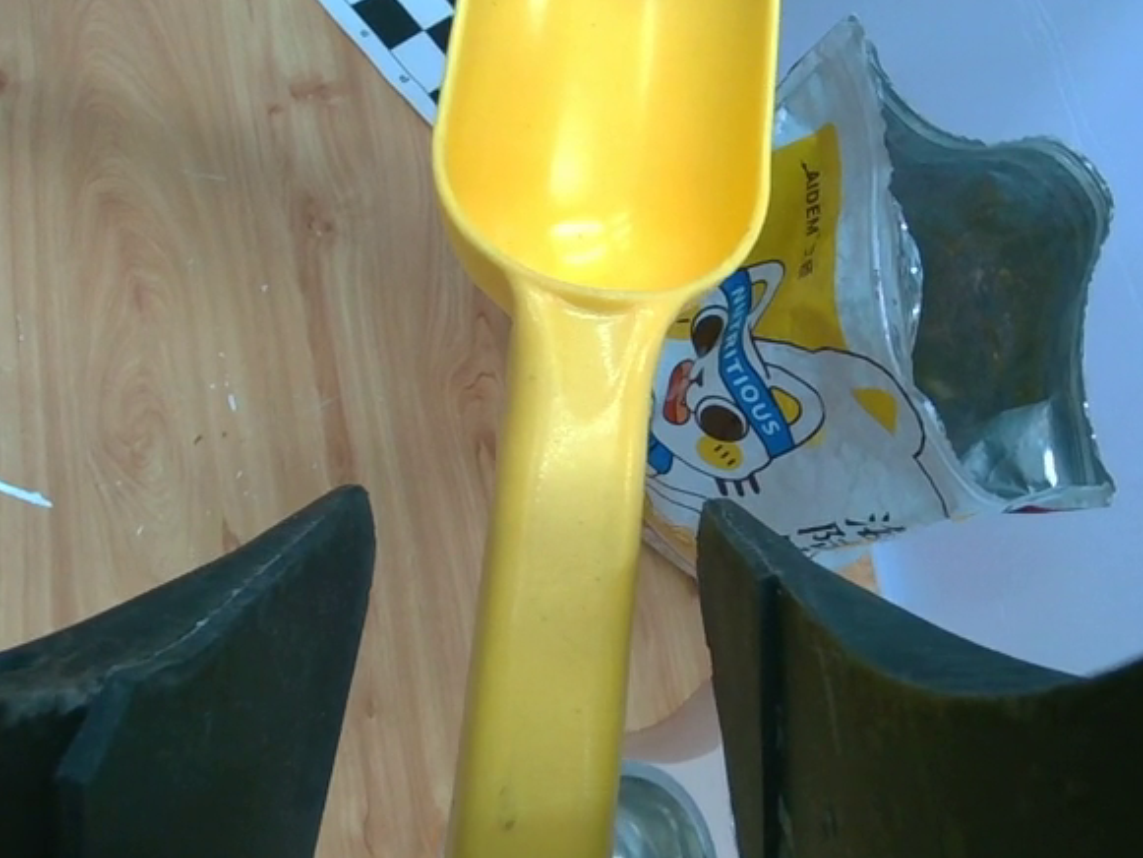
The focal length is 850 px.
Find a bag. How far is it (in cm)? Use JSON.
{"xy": [866, 404], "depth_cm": 32.4}
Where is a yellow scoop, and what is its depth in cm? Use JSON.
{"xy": [612, 58], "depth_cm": 16.4}
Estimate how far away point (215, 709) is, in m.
0.085
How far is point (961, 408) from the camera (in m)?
0.404
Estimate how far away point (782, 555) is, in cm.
11.1
